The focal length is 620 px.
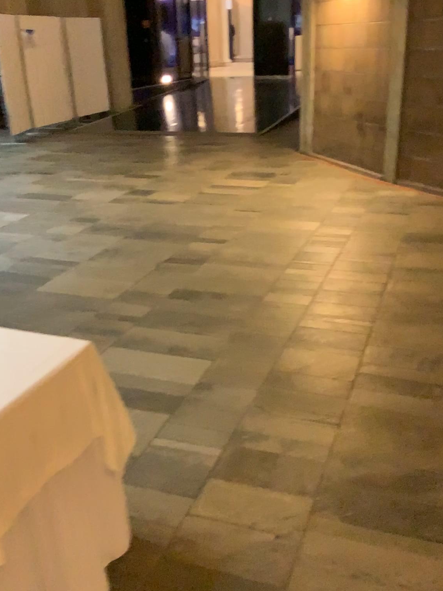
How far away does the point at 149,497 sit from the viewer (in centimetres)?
220

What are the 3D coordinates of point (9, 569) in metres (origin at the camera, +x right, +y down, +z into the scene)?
(-0.51, 0.66, 1.50)

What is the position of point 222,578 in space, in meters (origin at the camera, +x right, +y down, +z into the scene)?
(0.00, 0.86, 1.86)

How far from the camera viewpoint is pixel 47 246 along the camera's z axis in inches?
193

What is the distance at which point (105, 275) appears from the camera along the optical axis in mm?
4309

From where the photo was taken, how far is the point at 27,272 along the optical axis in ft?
14.5

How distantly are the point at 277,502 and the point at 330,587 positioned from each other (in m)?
0.39

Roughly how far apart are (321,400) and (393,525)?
31.4 inches

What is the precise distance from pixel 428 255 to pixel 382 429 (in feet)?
7.37

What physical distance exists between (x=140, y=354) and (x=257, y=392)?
718 mm

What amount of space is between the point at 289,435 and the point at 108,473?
88 centimetres

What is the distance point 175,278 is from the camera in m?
4.21

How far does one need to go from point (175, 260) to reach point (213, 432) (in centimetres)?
214

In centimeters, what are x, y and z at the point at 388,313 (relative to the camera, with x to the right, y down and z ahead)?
(97, 10, 357)

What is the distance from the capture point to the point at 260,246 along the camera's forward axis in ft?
15.5

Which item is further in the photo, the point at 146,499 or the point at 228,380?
the point at 228,380

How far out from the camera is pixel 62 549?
1.69 meters

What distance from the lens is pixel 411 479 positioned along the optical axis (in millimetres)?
2236

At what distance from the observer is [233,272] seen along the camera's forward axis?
168 inches
